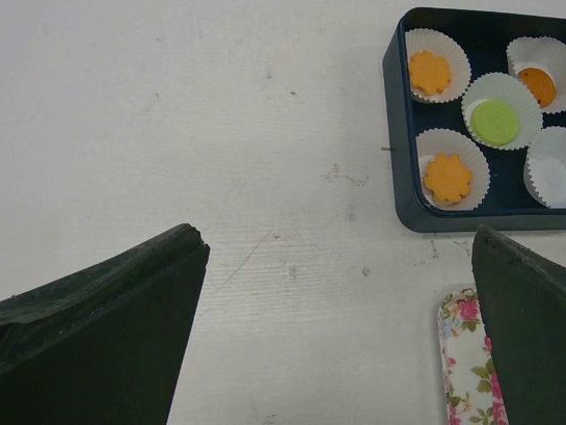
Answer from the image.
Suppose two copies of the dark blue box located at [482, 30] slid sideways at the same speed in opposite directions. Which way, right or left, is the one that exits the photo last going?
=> Left
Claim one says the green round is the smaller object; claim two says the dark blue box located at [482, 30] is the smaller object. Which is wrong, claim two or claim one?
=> Claim two
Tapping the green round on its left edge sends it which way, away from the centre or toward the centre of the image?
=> Away from the centre
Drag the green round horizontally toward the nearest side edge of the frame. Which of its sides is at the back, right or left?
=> Left
